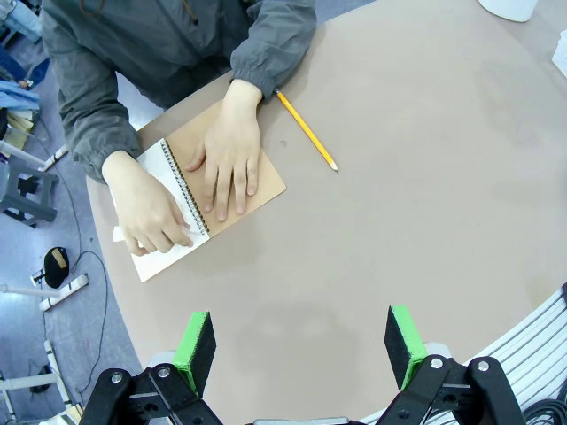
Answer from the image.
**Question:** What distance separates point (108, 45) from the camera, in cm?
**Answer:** 44.3 cm

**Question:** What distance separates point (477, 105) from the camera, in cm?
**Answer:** 42.0 cm

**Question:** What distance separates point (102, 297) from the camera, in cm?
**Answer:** 149.8 cm

